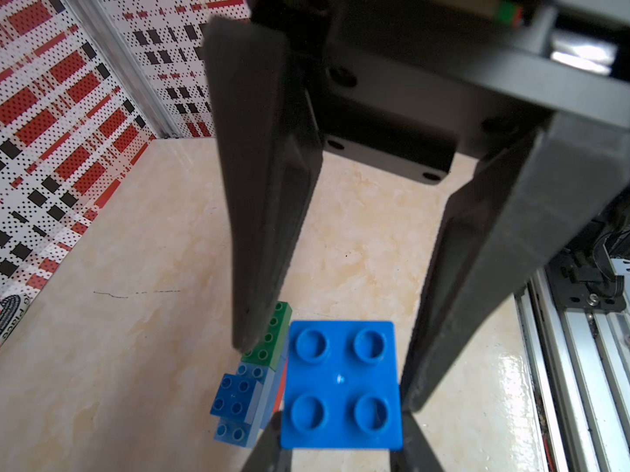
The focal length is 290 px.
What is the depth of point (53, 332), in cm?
42.5
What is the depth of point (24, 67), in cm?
46.2
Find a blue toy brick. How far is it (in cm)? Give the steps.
Location: (341, 384)
Endpoints: (285, 384), (398, 385)
Size in pixels = √((398 − 285)² + (385 − 384)²) = 113 px
Real size ≈ 3.1 cm
Distance = focal length × real size ÷ size in pixels = 290 × 3.1 ÷ 113 = 8.0 cm
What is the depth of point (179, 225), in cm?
50.8
